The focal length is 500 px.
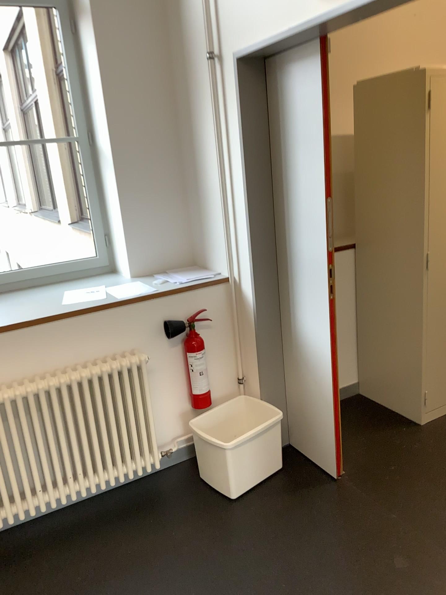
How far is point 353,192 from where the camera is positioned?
10.1 feet

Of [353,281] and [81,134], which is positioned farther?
[353,281]

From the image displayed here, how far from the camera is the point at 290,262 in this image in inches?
94.4

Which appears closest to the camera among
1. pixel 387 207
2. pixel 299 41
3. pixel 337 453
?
pixel 299 41

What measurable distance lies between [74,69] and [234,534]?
2.55 m

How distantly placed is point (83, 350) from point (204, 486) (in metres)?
0.90

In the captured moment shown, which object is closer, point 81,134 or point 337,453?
point 337,453

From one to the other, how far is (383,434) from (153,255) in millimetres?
1661

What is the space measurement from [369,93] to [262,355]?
1.52 meters

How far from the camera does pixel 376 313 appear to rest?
118 inches

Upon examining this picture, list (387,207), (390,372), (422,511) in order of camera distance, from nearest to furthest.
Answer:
(422,511) → (387,207) → (390,372)

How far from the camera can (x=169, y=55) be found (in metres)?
2.71

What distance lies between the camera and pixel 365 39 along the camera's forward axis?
10.3 ft

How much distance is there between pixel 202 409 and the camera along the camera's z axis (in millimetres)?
2629

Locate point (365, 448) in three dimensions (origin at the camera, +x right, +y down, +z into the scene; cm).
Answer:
(76, 84, 265)

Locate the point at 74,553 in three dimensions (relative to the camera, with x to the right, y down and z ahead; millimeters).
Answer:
(-630, 1119, 2123)

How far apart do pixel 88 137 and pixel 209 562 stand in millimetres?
2284

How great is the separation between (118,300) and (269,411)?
0.98m

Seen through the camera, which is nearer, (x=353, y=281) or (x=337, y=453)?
(x=337, y=453)

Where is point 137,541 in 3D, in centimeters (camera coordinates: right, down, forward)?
(-37, 108, 215)

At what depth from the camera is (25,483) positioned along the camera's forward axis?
2176mm

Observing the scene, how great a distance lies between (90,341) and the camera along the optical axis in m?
2.37

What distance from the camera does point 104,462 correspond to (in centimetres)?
236
